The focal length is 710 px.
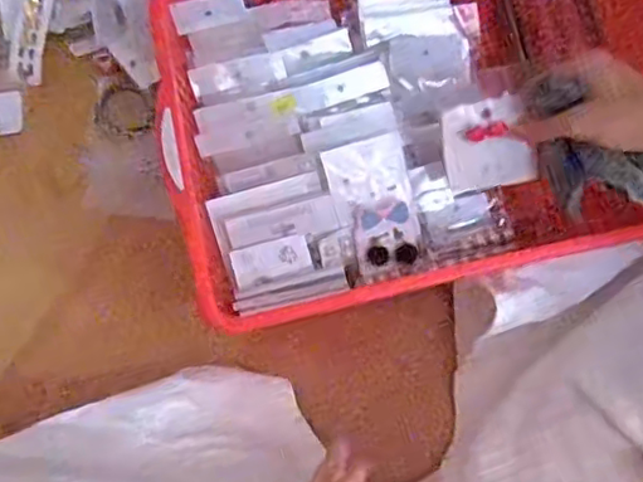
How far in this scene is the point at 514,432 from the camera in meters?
0.499

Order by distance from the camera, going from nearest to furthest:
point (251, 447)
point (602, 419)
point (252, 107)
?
point (602, 419), point (251, 447), point (252, 107)

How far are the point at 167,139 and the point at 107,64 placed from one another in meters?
0.154

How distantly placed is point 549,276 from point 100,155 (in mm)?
401

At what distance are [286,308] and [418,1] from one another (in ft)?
0.922

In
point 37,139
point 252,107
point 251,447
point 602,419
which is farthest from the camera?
point 37,139

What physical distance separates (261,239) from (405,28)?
0.221m

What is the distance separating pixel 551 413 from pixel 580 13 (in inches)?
13.73

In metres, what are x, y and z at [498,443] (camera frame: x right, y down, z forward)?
(0.128, 0.145, 0.500)

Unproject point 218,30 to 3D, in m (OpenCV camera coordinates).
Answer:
(-0.084, -0.175, 0.610)

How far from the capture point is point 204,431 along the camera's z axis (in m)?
0.521

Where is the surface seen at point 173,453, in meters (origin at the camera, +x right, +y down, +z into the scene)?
(-0.100, 0.147, 0.499)

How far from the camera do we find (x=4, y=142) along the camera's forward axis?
663mm

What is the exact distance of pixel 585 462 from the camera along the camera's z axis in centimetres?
47.6

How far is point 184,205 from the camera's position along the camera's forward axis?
543 mm

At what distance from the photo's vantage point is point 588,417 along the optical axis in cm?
48.2

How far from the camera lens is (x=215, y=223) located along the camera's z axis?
0.554 m

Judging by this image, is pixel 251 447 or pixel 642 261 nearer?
pixel 642 261

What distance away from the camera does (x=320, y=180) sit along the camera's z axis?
563mm

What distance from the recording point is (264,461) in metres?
0.526

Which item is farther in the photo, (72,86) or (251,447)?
(72,86)

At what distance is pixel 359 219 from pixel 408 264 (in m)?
0.054

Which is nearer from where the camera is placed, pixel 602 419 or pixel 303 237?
pixel 602 419
